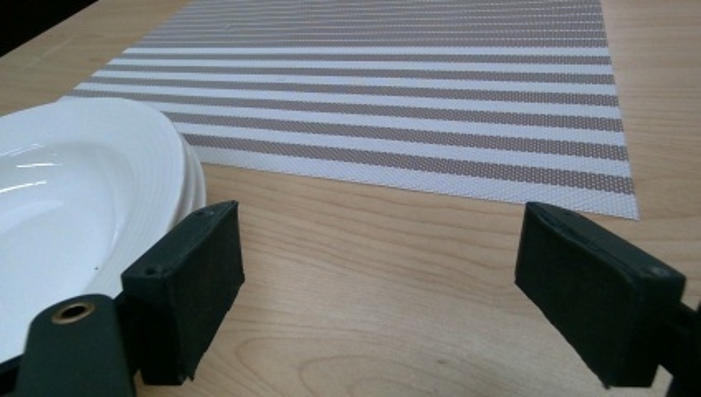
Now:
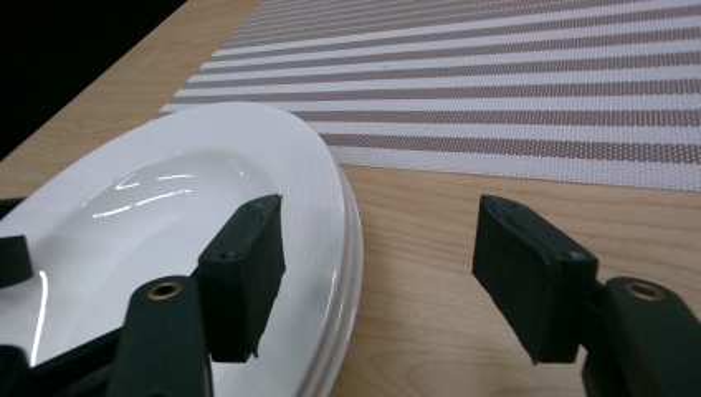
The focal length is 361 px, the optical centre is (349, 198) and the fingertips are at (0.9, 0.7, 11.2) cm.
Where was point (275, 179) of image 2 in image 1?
[137, 175]
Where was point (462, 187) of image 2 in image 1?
[333, 192]
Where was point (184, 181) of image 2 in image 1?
[45, 171]
